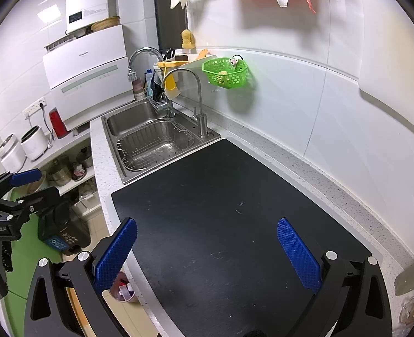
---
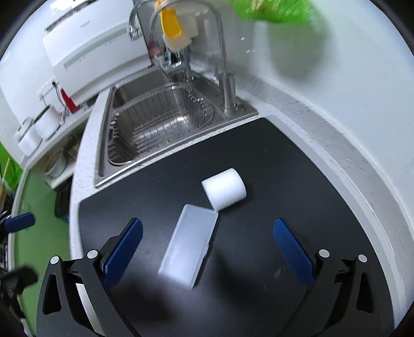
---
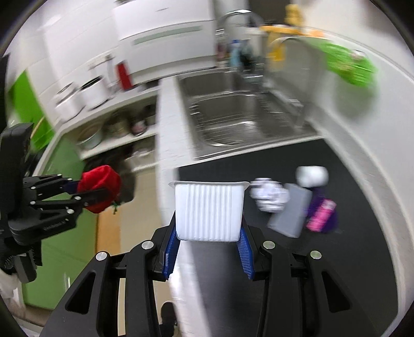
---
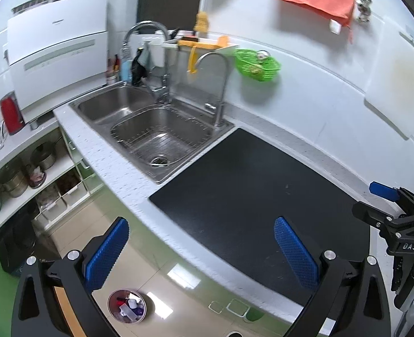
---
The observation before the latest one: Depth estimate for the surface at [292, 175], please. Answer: around 32.2 centimetres
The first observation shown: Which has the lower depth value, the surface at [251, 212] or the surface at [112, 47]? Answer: the surface at [251, 212]
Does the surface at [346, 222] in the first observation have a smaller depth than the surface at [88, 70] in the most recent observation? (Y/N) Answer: Y
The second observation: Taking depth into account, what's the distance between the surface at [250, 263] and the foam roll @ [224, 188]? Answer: around 10.1 centimetres
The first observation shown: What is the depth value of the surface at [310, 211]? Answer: around 37.8 centimetres
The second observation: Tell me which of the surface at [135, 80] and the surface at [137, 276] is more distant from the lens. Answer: the surface at [135, 80]
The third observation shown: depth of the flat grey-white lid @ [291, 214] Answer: around 26.2 centimetres
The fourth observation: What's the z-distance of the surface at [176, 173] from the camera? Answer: around 45.3 centimetres
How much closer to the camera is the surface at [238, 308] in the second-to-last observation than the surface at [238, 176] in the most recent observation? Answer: 29.4 centimetres
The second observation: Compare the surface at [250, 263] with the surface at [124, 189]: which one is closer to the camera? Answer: the surface at [250, 263]
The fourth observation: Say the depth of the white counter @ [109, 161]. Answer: around 44.3 centimetres
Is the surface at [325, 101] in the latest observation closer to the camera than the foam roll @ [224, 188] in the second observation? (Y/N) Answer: N
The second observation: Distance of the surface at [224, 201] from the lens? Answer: around 19.7 centimetres
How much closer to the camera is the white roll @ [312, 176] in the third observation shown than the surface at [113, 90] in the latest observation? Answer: 56.4 centimetres
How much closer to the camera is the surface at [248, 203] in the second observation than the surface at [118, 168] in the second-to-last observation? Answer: 86.3 centimetres
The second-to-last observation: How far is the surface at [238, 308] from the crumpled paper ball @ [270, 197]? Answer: around 19.3 centimetres
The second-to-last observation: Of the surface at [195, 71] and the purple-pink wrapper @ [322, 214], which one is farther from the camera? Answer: the surface at [195, 71]
